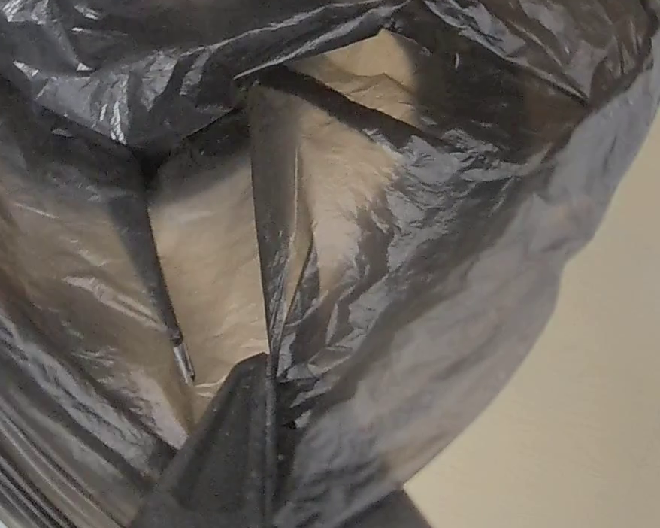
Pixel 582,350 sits 47.0 cm from the camera.
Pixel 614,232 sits 49.2 cm from the camera.
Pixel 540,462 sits 45.8 cm from the camera.
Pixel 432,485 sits 43.2 cm from the camera.
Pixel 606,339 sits 47.9 cm from the camera.
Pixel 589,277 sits 47.9 cm from the camera.
